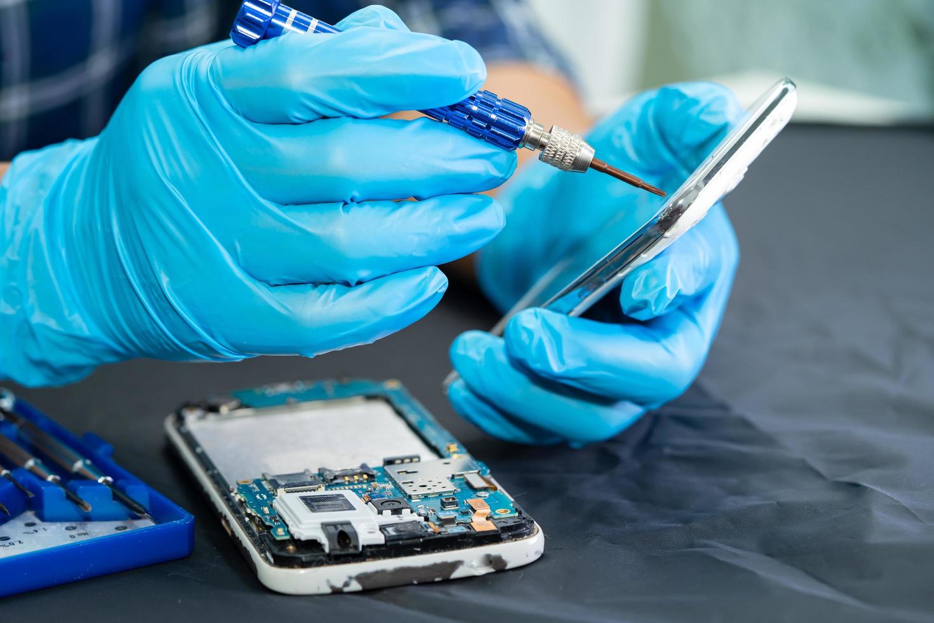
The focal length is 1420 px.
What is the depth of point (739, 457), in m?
0.456
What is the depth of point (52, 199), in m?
0.463
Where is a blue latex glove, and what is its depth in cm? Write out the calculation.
Location: (648, 304)
Opposite edges: (520, 442), (707, 83)
Size in the image = √((707 - 520)² + (442 - 83)²) = 405 px
Real size ≈ 13.4 cm
Distance = focal length · real size / size in the image = 1420 · 13.4 / 405 = 47.0 cm
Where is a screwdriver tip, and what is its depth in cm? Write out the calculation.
Location: (625, 177)
Opposite edges: (591, 161), (664, 194)
Size in the image = √((664 - 591)² + (194 - 161)²) = 80 px
Real size ≈ 2.4 cm
Distance = focal length · real size / size in the image = 1420 · 2.4 / 80 = 42.6 cm
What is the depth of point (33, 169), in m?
0.479
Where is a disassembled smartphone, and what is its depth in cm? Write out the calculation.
Location: (347, 487)
Opposite edges: (168, 433), (544, 543)
Size in the image = √((544 - 168)² + (543 - 433)²) = 392 px
Real size ≈ 11.2 cm
Distance = focal length · real size / size in the image = 1420 · 11.2 / 392 = 40.6 cm
